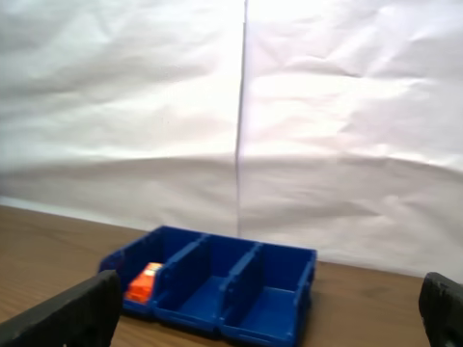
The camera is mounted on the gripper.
Question: In a list sorted by increasing x-coordinate, would an object exactly at the image centre come after or before the orange candy at 138,293?
Answer: After

Question: Suppose the lens faces south horizontally: is the orange candy at 138,293 more to the west or east of the image centre?
Answer: East

